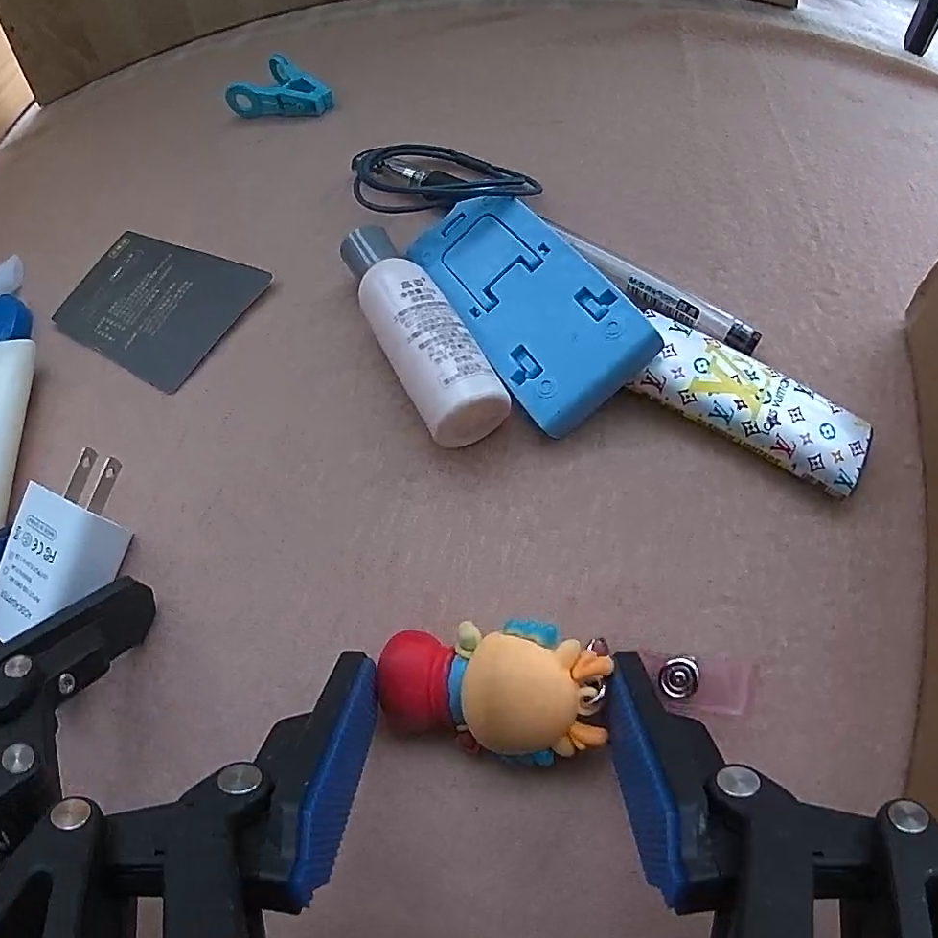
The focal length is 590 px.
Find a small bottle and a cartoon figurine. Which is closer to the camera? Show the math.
Small bottle: at (433, 353), depth ~ 13.3 cm
Cartoon figurine: at (513, 690), depth ~ 10.9 cm
Depths: 10.9 < 13.3
Answer: cartoon figurine
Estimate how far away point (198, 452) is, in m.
0.156
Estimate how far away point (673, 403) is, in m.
0.137
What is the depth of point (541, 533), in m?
0.137
